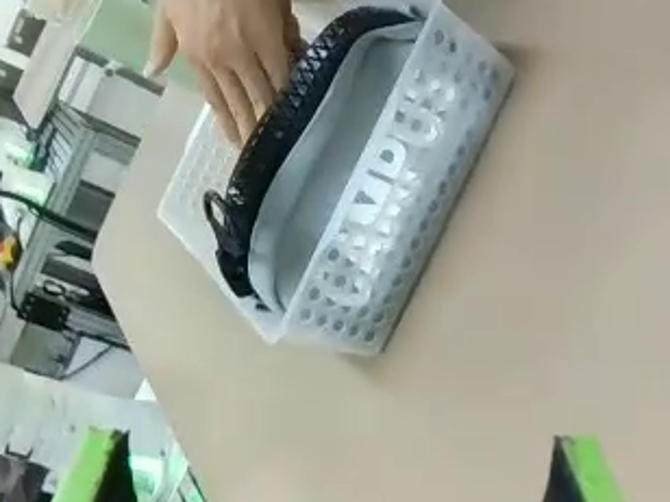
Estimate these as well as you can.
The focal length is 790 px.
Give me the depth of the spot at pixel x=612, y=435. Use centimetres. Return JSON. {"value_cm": 31.2}
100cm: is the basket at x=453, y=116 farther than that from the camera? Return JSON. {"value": false}
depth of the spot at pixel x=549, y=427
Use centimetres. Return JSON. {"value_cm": 34.3}
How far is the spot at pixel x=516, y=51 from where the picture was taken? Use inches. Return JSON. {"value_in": 18.0}
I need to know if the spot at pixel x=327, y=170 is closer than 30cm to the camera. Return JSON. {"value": false}
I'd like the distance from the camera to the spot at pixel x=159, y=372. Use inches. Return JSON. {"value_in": 28.6}
